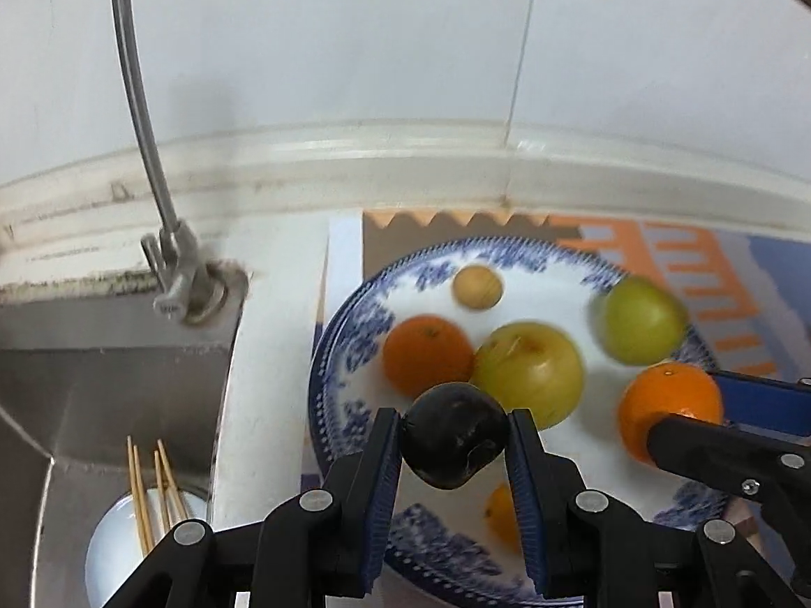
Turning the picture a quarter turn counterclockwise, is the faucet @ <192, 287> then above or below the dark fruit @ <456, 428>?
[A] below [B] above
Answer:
A
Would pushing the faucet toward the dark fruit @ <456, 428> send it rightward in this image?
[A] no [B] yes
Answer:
B
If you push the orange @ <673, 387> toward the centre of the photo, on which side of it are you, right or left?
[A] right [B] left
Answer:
A
